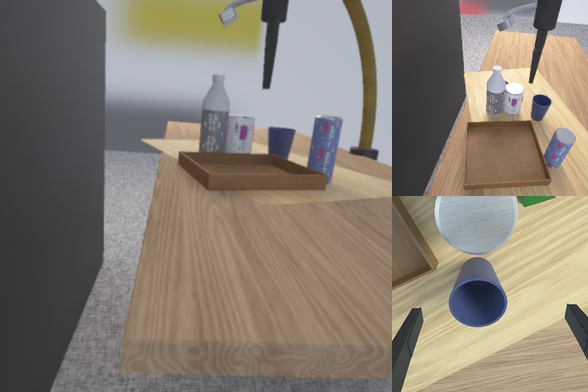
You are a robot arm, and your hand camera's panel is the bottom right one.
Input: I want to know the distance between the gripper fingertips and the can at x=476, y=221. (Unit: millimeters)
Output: 85 mm.
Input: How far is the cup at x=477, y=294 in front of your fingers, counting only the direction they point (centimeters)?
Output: 15.4 cm.
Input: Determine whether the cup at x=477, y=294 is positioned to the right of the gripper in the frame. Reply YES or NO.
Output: NO.
